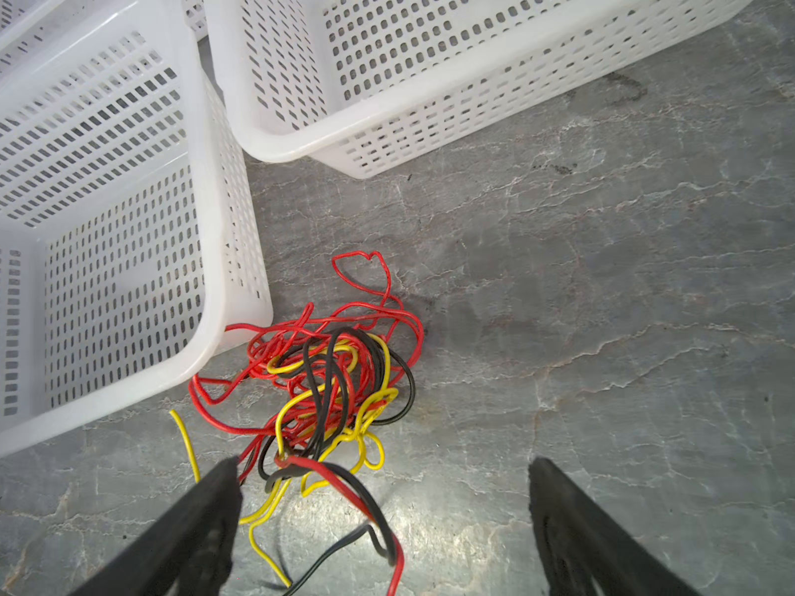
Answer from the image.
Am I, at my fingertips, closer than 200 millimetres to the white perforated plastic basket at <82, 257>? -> No.
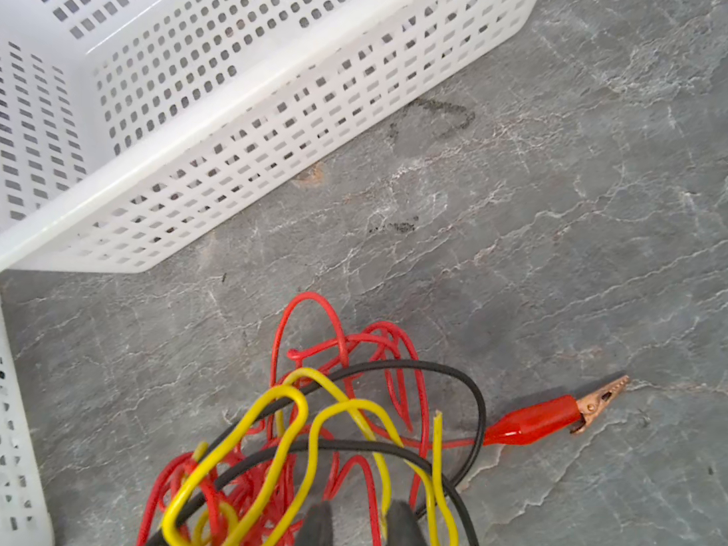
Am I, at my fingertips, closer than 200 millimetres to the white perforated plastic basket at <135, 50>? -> No.
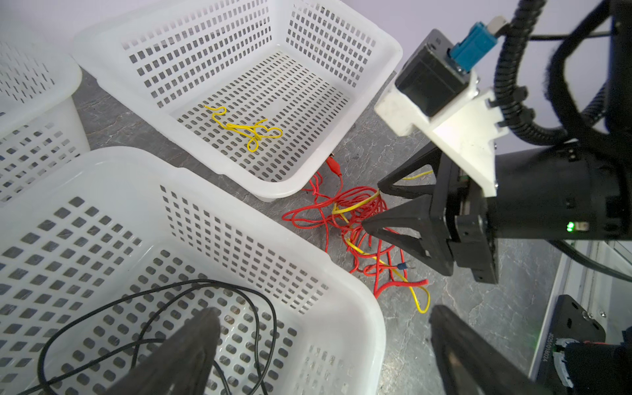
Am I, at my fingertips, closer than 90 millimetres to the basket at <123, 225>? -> No.
